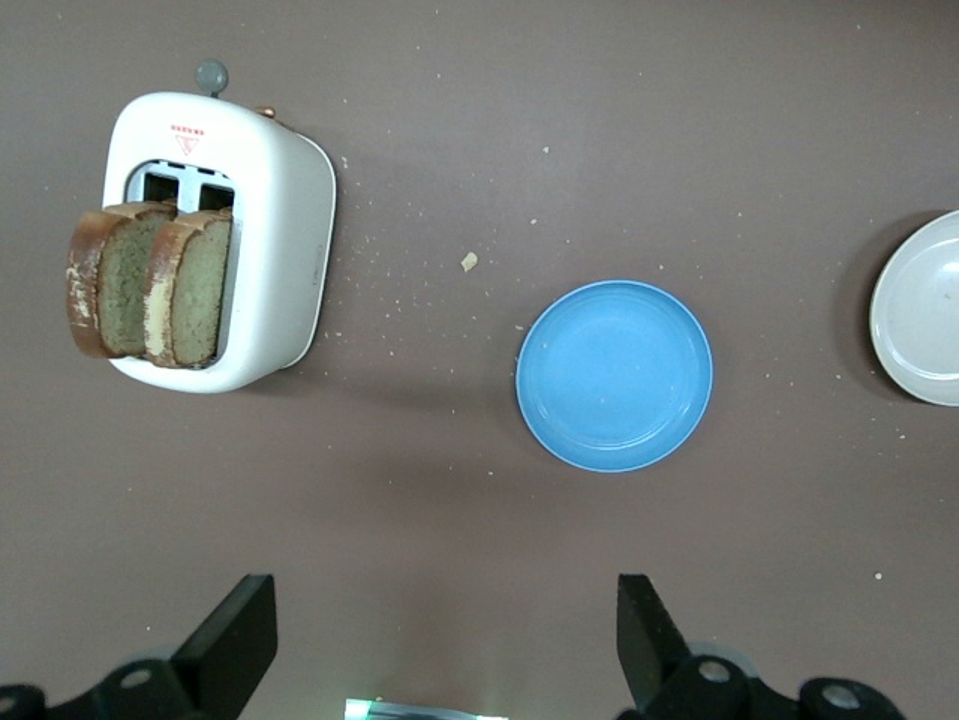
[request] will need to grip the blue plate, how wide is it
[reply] 19.9 cm.
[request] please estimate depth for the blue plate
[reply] 60.5 cm.
